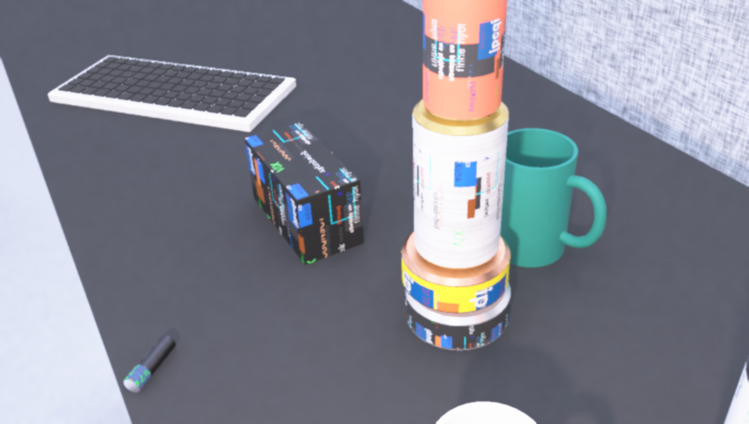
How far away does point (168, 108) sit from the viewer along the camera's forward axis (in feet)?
3.033

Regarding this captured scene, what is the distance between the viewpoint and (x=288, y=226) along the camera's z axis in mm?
688

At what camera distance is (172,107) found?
0.926 m

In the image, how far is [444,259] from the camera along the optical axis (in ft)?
1.802

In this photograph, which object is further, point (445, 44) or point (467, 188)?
point (467, 188)

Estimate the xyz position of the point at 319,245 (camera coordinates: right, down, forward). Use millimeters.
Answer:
(-51, 30, 676)

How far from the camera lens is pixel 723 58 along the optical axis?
3.089 ft

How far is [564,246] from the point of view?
677mm

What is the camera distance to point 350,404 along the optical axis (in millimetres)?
545

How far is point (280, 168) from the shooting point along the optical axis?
682 mm

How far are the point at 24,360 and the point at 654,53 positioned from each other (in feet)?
4.519

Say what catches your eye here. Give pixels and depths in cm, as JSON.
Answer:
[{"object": "keyboard", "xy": [176, 92], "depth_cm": 95.4}, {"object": "battery", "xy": [149, 363], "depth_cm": 56.9}]

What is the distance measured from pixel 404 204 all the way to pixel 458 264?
0.698 feet

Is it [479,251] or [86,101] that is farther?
[86,101]

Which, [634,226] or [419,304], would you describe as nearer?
[419,304]

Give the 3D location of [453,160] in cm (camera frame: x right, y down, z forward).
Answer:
(5.3, -3.5, 49.8)

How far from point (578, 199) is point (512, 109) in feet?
0.670

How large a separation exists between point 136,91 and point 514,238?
0.563 m
